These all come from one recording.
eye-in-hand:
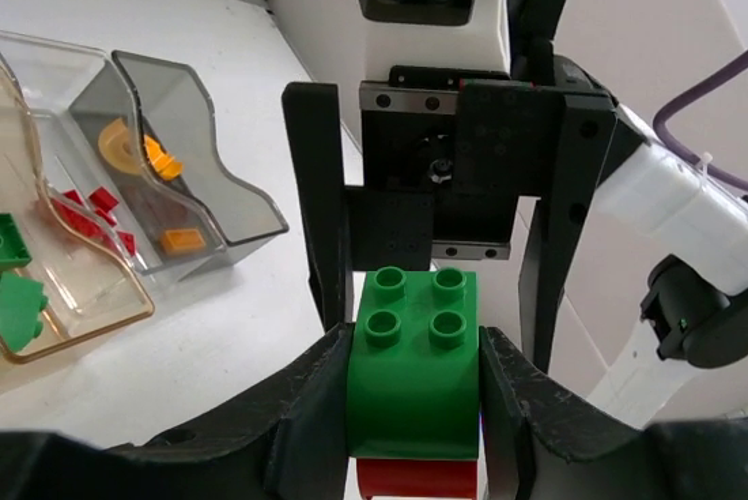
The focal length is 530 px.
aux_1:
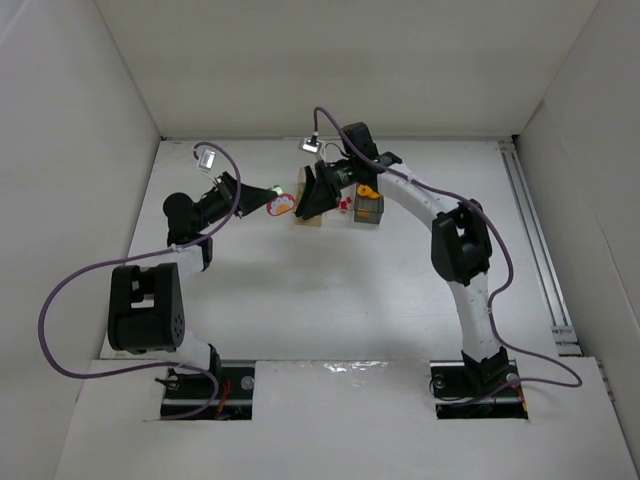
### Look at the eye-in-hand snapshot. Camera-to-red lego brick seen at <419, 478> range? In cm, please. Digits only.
12.8

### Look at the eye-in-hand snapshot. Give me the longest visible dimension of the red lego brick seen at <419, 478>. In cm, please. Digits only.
2.9

